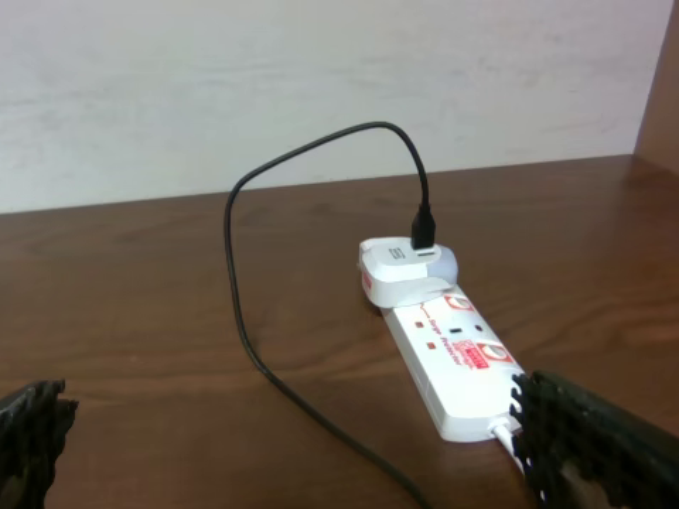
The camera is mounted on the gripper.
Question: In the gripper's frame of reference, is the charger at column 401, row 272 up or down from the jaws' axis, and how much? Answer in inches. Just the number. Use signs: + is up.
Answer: -3.2

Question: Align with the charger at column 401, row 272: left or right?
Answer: right

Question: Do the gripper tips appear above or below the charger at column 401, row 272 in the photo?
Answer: Below

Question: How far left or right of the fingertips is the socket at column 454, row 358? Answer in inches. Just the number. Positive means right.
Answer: +4.4

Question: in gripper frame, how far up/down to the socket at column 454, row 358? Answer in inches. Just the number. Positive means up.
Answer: -4.4

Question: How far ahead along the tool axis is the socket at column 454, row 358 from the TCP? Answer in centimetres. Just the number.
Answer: 16.8

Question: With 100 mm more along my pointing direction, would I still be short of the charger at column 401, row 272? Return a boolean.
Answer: True

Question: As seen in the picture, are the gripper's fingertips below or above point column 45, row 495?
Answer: Above

